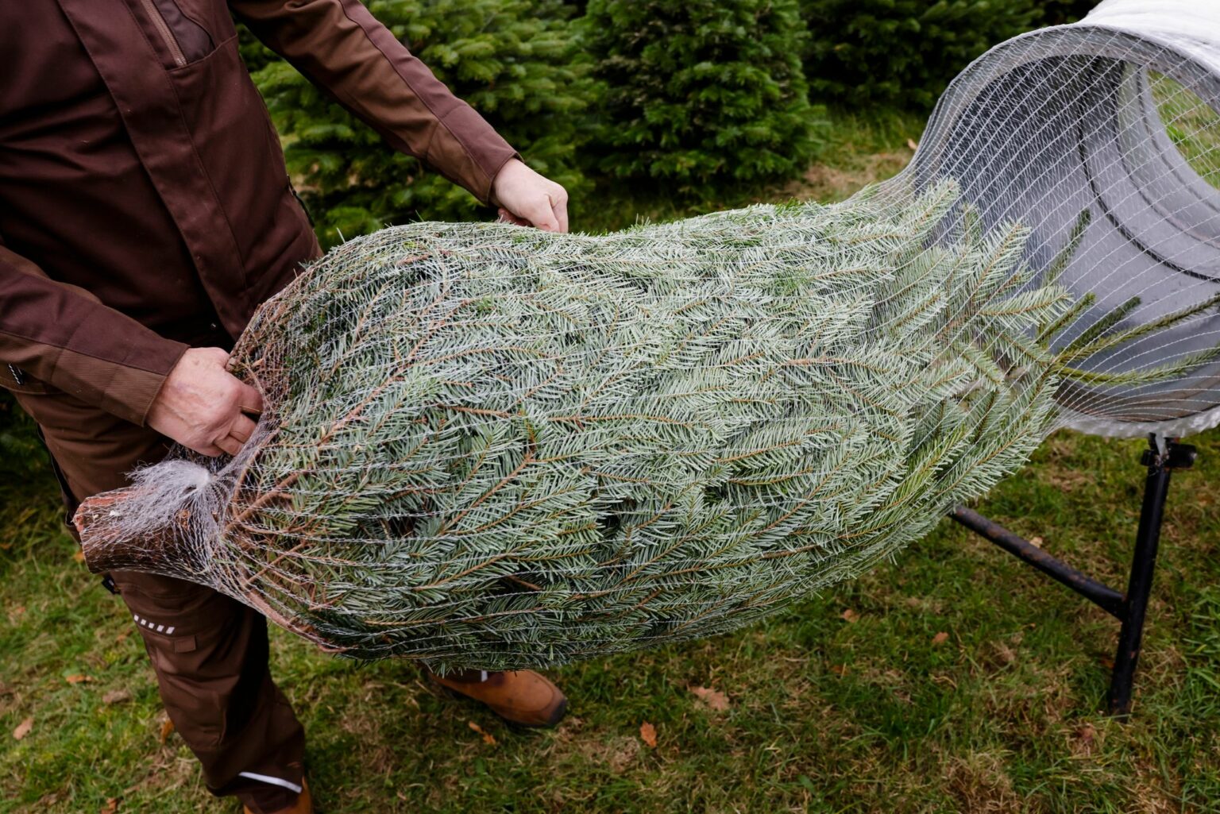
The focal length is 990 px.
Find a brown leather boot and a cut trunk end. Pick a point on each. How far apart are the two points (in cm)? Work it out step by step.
Brown leather boot: at (510, 695), depth ≈ 179.0 cm
Cut trunk end: at (133, 537), depth ≈ 105.7 cm
Gap in the image plane ≈ 50.6 cm
Depth gap = 179.0 - 105.7 = 73.3 cm
Straight-line distance = √(gap in the image plane² + depth gap²) = √(50.6² + 73.3²) = 89.1 cm
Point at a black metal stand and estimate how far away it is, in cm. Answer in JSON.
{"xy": [1096, 590], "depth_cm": 167.1}
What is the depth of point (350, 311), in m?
1.04
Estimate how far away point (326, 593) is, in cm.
97.2
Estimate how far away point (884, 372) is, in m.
1.09
